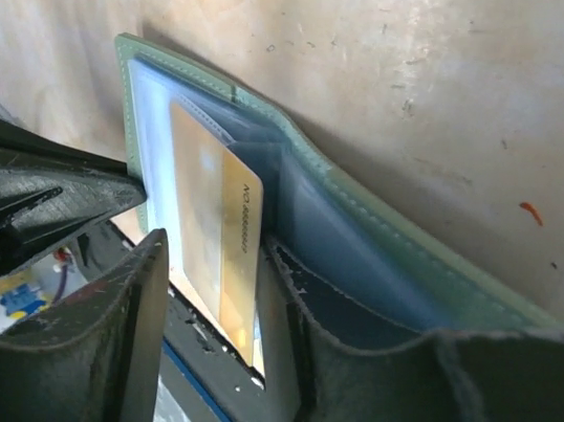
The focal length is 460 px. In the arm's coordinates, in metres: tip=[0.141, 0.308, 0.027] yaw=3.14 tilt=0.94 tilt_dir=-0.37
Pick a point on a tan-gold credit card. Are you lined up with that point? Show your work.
Tan-gold credit card: pixel (216, 183)
Going straight down, the gripper lands at: (216, 234)
Offset right in the image ≈ 0.000 m
Offset up in the image ≈ 0.020 m
Image right, in the arm's axes = (cos(yaw), sin(yaw)) = (cos(3.14), sin(3.14)) = (-1.000, 0.002)
Image up, in the arm's axes = (-sin(yaw), cos(yaw)) = (-0.002, -1.000)
Move = offset right × image right + offset up × image up = 0.000 × (-1.000, 0.002) + 0.020 × (-0.002, -1.000) = (0.000, -0.020) m
New position = tip + move = (0.141, 0.308) + (0.000, -0.020) = (0.141, 0.288) m
Distance to move = √(0.000² + (-0.020)²) = 0.02000 m
Lined up (within 0.02 m)? 0.02000 ≥ 0.02, so no
